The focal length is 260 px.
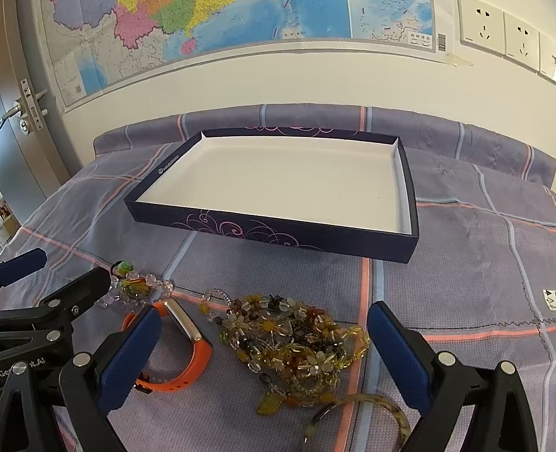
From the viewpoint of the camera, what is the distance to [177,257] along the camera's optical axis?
218mm

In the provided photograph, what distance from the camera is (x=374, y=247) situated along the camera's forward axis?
0.186 m

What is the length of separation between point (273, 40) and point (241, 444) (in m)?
0.473

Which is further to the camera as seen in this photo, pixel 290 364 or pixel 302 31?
pixel 302 31

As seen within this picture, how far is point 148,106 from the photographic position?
1.492ft

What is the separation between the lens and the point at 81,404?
0.125 ft

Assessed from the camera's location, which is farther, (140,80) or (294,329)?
(140,80)

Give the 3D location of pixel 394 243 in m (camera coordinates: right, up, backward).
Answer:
(0.087, -0.012, -0.176)

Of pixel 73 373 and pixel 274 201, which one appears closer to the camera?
pixel 73 373

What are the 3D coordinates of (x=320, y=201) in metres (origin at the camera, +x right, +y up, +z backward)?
(0.043, 0.025, -0.253)

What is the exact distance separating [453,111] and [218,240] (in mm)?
406

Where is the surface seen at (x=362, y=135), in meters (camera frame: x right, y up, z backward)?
(0.112, 0.119, -0.306)

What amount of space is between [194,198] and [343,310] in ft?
0.676

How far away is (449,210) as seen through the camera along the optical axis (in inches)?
8.78

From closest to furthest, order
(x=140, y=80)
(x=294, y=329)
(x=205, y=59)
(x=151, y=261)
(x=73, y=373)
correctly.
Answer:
(x=73, y=373), (x=294, y=329), (x=151, y=261), (x=205, y=59), (x=140, y=80)

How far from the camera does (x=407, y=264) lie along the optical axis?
0.612 ft

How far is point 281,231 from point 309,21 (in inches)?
12.90

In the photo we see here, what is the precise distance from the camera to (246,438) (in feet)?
0.346

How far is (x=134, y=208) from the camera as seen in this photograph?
0.251m

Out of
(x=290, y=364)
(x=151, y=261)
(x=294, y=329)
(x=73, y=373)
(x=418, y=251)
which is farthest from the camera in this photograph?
(x=151, y=261)

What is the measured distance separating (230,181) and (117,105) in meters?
0.434

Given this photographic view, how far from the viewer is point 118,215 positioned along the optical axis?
0.921 ft

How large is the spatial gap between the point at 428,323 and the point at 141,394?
204 millimetres
